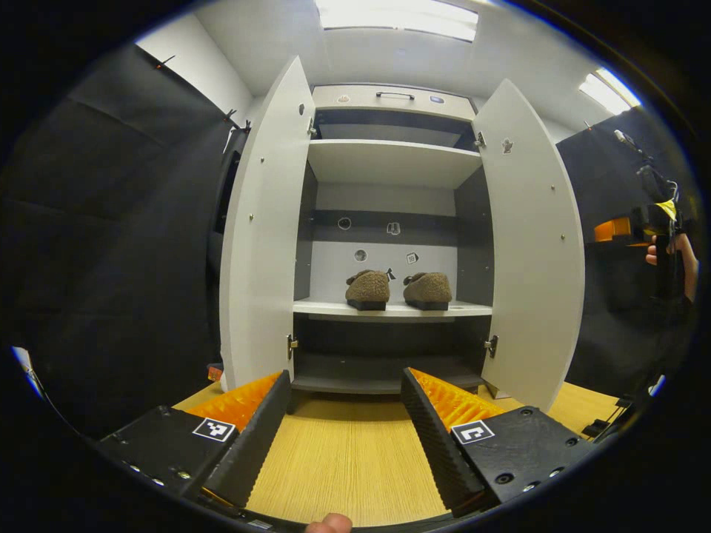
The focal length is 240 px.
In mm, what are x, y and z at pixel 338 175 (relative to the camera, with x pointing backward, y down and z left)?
(-679, -320, 54)

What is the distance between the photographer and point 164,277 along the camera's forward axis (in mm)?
631

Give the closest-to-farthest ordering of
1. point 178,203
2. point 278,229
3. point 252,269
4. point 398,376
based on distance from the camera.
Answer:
1. point 252,269
2. point 278,229
3. point 398,376
4. point 178,203

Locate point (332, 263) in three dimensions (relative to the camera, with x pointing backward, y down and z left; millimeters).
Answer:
(-734, -9, 73)

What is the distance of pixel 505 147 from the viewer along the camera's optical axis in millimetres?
351

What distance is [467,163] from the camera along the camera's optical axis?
51.9cm

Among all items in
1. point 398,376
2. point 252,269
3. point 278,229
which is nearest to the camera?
point 252,269

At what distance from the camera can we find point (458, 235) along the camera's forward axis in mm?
707

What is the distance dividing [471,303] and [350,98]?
72.6cm

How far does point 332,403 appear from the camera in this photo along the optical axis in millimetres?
482

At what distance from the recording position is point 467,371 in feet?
1.498

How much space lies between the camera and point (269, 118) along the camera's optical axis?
0.815ft

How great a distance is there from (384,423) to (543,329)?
15.08 inches

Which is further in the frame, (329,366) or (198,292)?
(198,292)

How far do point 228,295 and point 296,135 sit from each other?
373 mm

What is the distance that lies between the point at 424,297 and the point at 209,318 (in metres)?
0.877

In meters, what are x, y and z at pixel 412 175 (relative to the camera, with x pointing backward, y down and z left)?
(-0.643, -0.309, -0.170)

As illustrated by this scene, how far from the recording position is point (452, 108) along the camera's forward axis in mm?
505

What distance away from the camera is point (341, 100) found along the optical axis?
51.4cm

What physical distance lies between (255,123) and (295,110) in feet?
0.580

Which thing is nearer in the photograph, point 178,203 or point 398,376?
point 398,376

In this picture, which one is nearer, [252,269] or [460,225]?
[252,269]

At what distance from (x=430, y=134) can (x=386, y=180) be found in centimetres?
23.1
